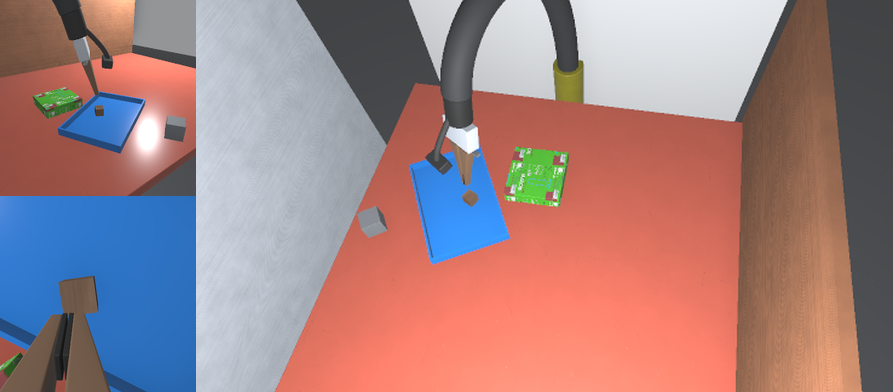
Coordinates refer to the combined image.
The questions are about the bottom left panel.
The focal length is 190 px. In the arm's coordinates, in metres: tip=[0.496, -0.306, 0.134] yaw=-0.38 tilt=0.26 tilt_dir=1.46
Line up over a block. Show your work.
Block: at (79, 295)
Going straight down, the gripper lands at: (79, 304)
Gap right in the image: about 0.001 m
Gap up in the image: about 0.007 m
Image right, in the arm's axes = (cos(yaw), sin(yaw)) = (cos(-0.38), sin(-0.38)) = (0.929, -0.371)
Image up, in the arm's axes = (-sin(yaw), cos(yaw)) = (0.371, 0.929)
Move = gap right * image right + gap up * image up = 0.001 * (0.929, -0.371) + 0.007 * (0.371, 0.929) = (0.004, 0.006) m
New position = tip + move = (0.496, -0.306) + (0.004, 0.006) = (0.500, -0.300) m
Distance to move = sqrt(0.004^2 + 0.006^2) = 0.007 m
Lined up already (within 0.02 m)? 0.007 < 0.02, so yes
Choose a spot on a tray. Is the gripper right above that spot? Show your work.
Tray: at (126, 263)
Going straight down, the gripper lands at: (79, 304)
Gap right in the image: about 0.040 m
Gap up in the image: about 0.031 m
Image right, in the arm's axes = (cos(yaw), sin(yaw)) = (cos(-0.38), sin(-0.38)) = (0.929, -0.371)
Image up, in the arm's axes = (-sin(yaw), cos(yaw)) = (0.371, 0.929)
Move = gap right * image right + gap up * image up = 0.040 * (0.929, -0.371) + 0.031 * (0.371, 0.929) = (0.049, 0.014) m
New position = tip + move = (0.496, -0.306) + (0.049, 0.014) = (0.545, -0.292) m
Distance to move = sqrt(0.049^2 + 0.014^2) = 0.051 m
Lined up (within 0.02 m)? 0.051 >= 0.02, so no
